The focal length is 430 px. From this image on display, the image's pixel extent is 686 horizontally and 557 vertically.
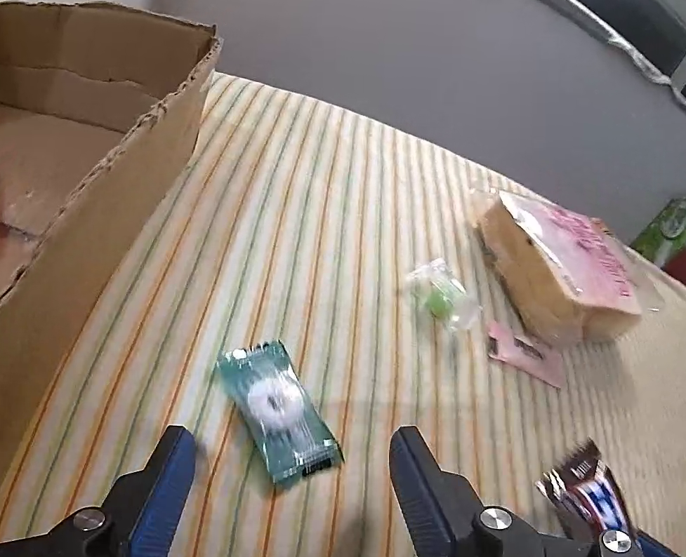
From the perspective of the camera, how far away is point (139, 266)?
144 mm

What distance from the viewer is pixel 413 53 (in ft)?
2.10

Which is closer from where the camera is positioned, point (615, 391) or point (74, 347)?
point (74, 347)

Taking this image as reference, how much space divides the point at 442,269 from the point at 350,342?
74 millimetres

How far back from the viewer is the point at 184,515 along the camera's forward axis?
0.10 m

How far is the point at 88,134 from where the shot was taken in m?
0.17

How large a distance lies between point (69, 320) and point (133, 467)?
4.5 cm

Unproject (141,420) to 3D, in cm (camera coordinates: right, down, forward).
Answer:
(-5.8, 4.1, 11.0)

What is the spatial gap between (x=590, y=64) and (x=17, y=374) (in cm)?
84.6

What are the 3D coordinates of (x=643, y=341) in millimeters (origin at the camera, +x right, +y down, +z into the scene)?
(228, 39, 265)

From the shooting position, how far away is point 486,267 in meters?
0.23

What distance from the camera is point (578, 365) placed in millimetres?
210

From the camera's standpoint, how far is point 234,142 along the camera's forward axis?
21.3 cm

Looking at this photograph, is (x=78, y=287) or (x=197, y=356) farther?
(x=197, y=356)

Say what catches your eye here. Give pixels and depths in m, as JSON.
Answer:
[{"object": "green candy packet", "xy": [280, 412], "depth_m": 0.128}, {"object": "cardboard box", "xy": [34, 307], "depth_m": 0.069}]

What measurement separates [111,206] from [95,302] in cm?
4.5

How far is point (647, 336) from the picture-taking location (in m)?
0.27
